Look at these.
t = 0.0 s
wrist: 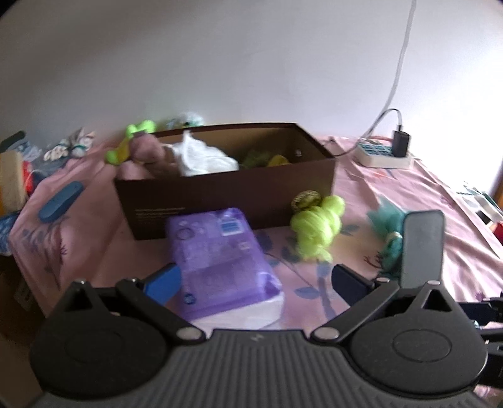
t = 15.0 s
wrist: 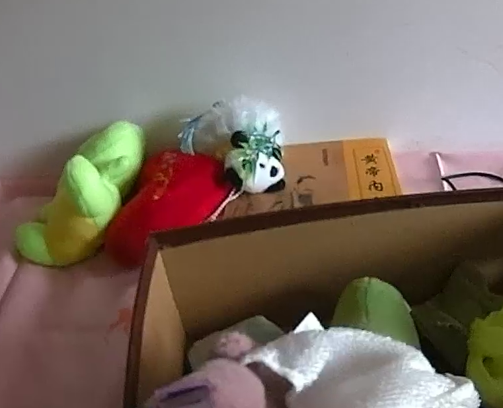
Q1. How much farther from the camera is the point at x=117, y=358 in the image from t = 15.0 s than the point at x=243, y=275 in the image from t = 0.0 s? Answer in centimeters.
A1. 18.1 cm.

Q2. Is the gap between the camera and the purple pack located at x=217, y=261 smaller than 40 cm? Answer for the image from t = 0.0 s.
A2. Yes.

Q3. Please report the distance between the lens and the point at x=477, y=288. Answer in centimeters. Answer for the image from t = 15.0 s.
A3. Approx. 32.7 cm.

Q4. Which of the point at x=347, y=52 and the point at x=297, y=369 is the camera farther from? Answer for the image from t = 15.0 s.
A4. The point at x=347, y=52.

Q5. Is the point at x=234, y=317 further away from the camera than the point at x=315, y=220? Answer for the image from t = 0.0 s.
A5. No.

